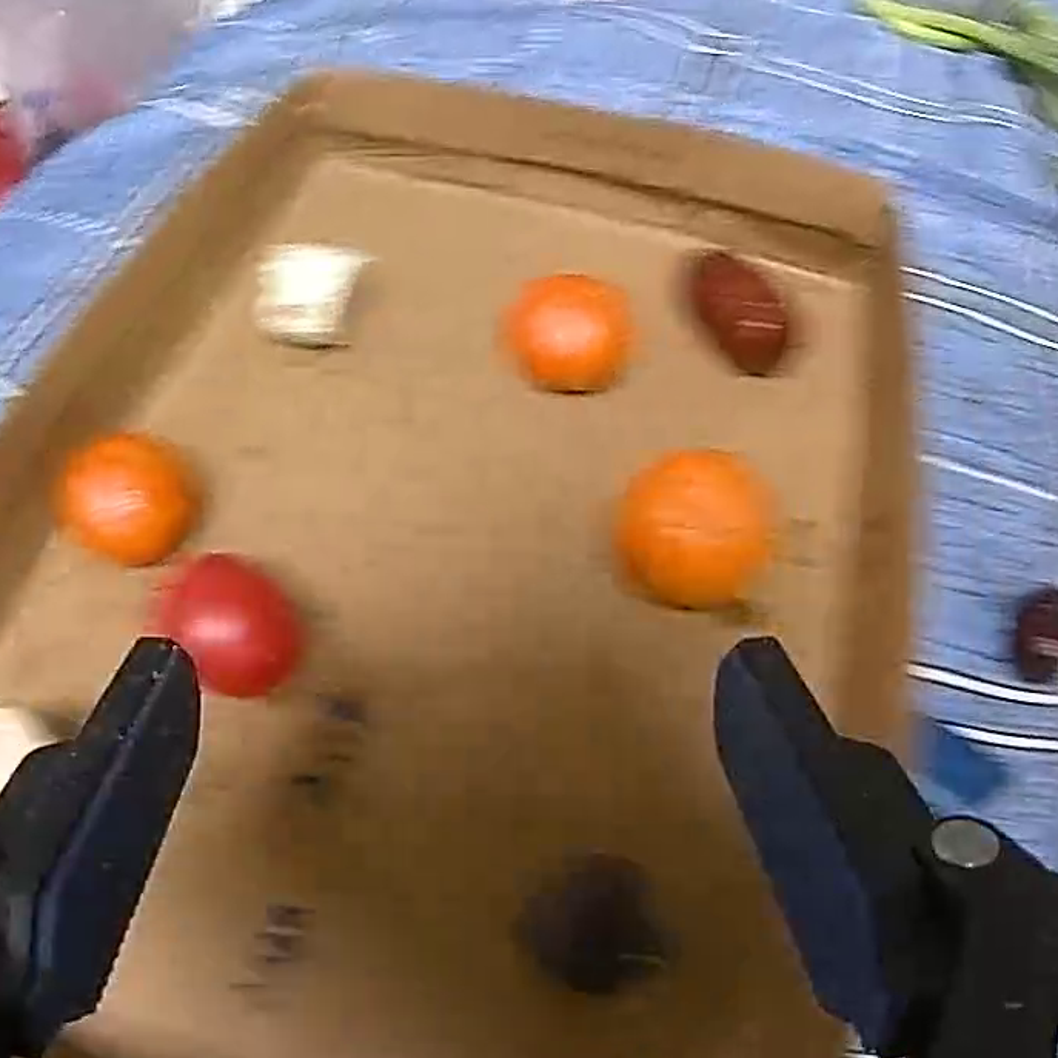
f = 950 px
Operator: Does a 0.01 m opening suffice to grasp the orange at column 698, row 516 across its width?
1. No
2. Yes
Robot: 1
